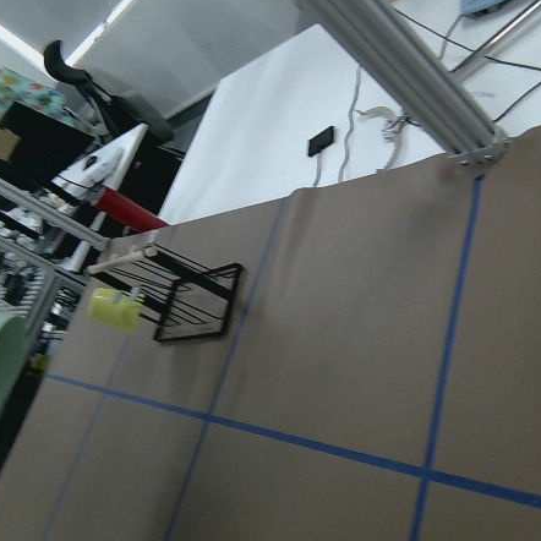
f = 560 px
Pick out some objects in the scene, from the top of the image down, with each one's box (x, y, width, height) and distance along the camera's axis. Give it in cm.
- black power adapter: [307, 126, 28, 32]; 108.6 cm
- black wire rack: [88, 245, 157, 98]; 95.5 cm
- yellow cup: [88, 288, 53, 45]; 92.7 cm

